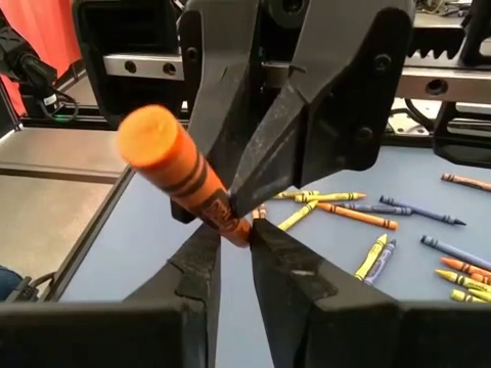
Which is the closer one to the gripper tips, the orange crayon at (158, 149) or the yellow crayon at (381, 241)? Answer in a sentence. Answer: The fingertips lie closer to one of the orange crayon at (158, 149) and the yellow crayon at (381, 241): the orange crayon.
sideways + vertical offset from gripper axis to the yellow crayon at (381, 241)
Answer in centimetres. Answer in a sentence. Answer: The alignment correction needed for the yellow crayon at (381, 241) in the end effector's frame is 18.7 cm to the right and 13.2 cm down.
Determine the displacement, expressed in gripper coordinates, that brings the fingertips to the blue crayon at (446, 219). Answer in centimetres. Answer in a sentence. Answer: In the gripper frame, the offset from the fingertips to the blue crayon at (446, 219) is 27.7 cm to the right, 12.0 cm down and 24.9 cm forward.
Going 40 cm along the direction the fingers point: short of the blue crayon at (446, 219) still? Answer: No.
